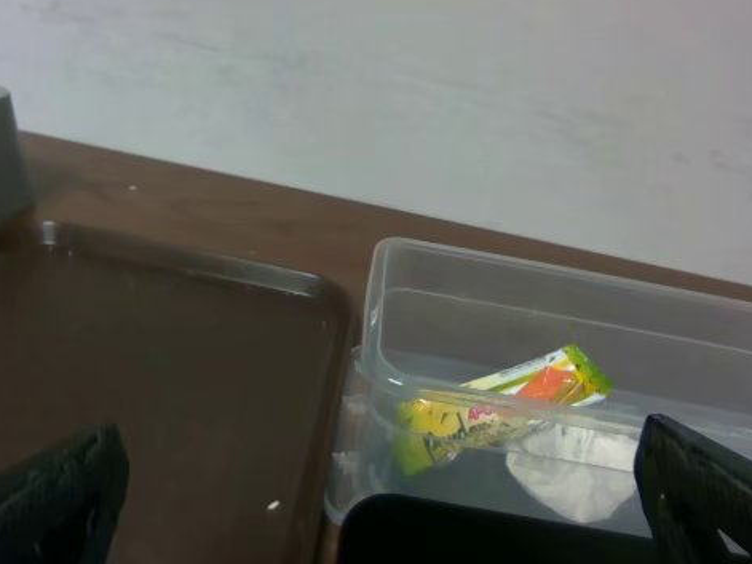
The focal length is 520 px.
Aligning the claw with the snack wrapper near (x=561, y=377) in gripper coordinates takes 4.5 inches right and 4.6 inches down.
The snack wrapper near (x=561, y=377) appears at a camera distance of 12.4 inches.
